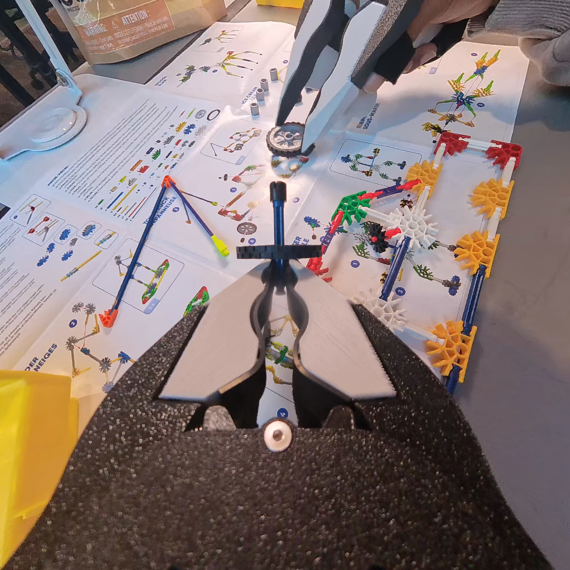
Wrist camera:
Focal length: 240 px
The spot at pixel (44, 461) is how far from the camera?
About 0.124 meters.

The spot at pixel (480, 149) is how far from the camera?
About 0.216 meters.

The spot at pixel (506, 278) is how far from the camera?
About 0.170 meters.

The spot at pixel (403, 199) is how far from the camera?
About 0.207 meters.

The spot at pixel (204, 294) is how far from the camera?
About 0.193 meters.

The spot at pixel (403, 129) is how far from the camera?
About 0.239 meters.

